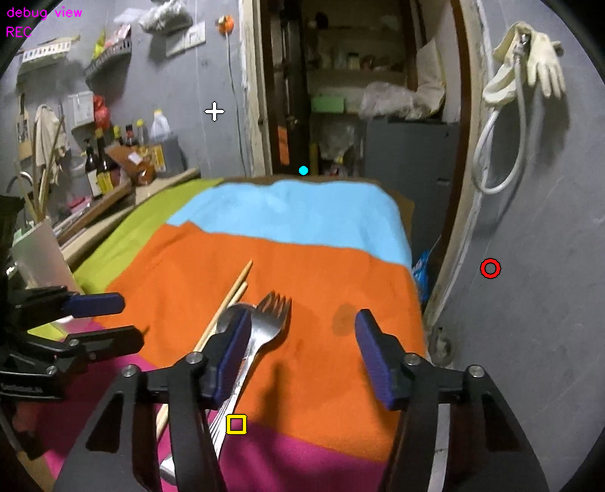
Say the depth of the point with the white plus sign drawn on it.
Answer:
about 619 millimeters
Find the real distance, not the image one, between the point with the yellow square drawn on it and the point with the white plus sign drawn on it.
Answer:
about 798 millimeters
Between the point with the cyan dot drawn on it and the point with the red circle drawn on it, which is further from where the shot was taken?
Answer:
the point with the cyan dot drawn on it
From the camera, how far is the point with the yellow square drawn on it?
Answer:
about 114 millimeters
